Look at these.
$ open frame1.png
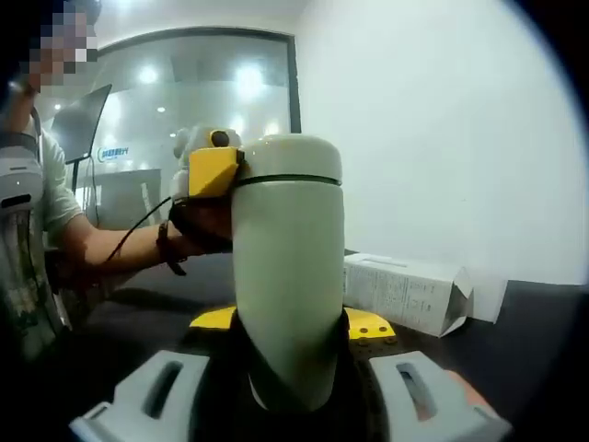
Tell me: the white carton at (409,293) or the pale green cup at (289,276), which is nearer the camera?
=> The pale green cup.
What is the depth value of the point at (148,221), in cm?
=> 81.3 centimeters, roughly.
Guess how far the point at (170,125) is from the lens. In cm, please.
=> Close to 82.5 centimeters.
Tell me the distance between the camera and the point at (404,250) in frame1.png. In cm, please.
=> Looks like 47.0 centimeters.
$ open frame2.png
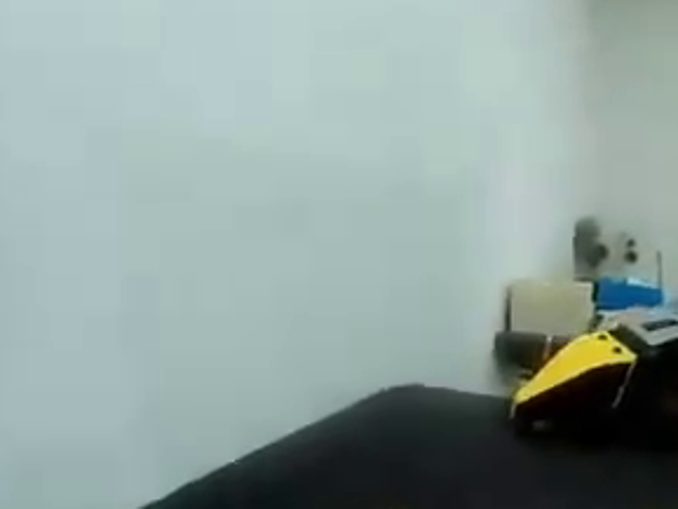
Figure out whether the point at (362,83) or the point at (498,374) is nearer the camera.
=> I'd say the point at (362,83).
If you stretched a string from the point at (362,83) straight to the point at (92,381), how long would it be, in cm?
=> Approximately 55.6 centimeters.
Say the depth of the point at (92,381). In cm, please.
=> I'd say 43.0 centimeters.
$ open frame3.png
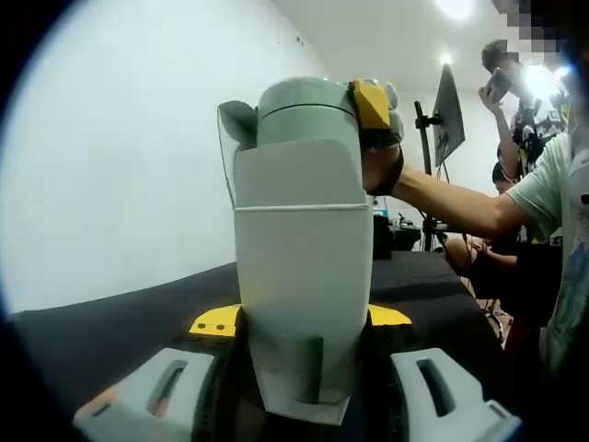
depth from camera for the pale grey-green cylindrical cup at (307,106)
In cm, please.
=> Depth: 8.6 centimeters.
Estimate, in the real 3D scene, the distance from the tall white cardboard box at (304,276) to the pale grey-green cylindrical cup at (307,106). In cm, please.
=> 8.2 centimeters or so.
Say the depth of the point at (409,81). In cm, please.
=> The depth is 167.2 centimeters.
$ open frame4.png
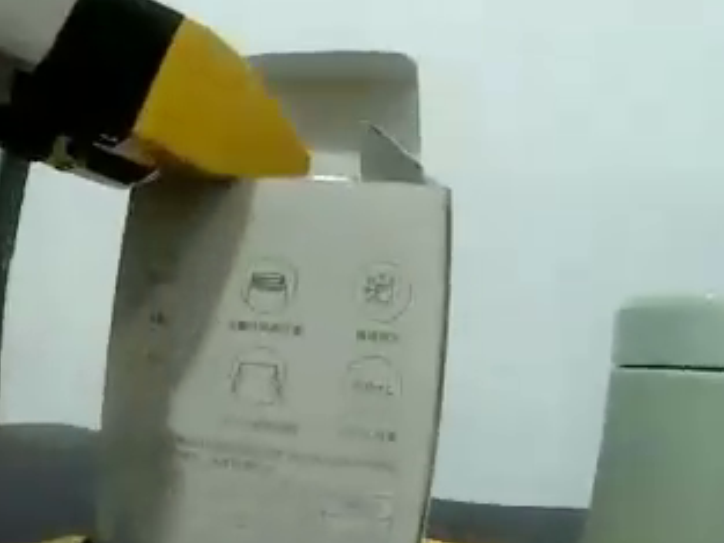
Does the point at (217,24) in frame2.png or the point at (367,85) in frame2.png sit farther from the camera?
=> The point at (367,85) in frame2.png is deeper.
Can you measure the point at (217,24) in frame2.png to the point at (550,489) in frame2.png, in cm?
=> It comes to 63.5 centimeters.
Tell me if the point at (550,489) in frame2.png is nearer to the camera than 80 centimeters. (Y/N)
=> Y
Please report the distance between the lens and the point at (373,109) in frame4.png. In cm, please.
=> Approximately 15.1 centimeters.
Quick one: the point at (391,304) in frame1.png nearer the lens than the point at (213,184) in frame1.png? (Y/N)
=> N
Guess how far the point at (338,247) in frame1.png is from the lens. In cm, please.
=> It's about 8.7 centimeters away.
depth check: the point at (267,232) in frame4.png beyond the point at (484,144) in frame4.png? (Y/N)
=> N
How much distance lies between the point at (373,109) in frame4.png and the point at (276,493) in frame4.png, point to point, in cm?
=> Estimated: 11.8 centimeters.
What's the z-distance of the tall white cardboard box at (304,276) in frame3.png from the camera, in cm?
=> Somewhere near 8.3 centimeters.
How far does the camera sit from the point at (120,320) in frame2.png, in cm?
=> 46.0 centimeters, roughly.
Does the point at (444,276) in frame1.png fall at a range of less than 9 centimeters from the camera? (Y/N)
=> N
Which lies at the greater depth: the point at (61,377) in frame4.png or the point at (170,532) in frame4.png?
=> The point at (61,377) in frame4.png is farther.
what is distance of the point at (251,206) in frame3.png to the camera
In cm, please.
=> Roughly 8.8 centimeters from the viewpoint.
